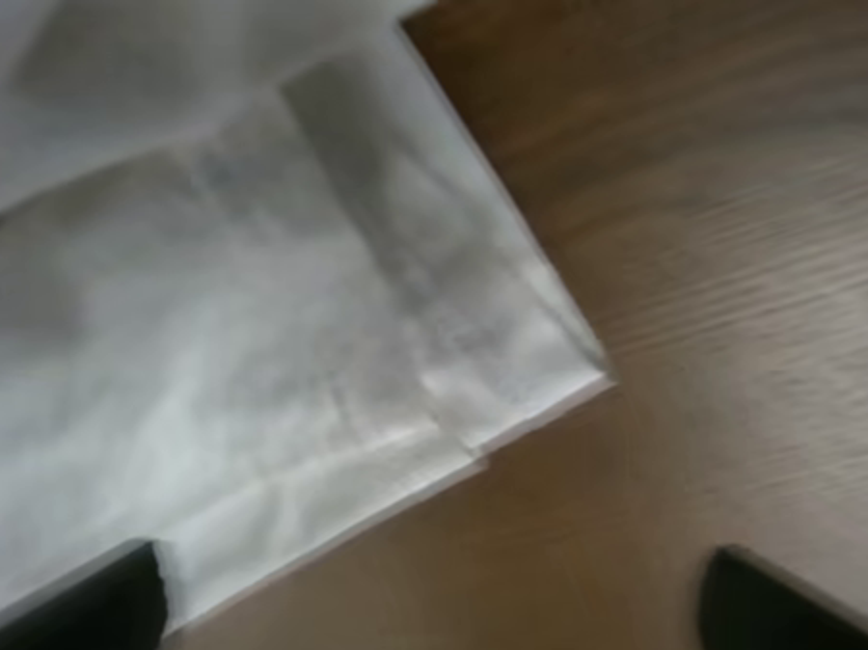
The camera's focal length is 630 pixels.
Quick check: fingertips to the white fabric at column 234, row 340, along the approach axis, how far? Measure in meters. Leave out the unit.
0.067
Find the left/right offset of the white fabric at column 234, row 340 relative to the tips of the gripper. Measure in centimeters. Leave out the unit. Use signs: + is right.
-4.8
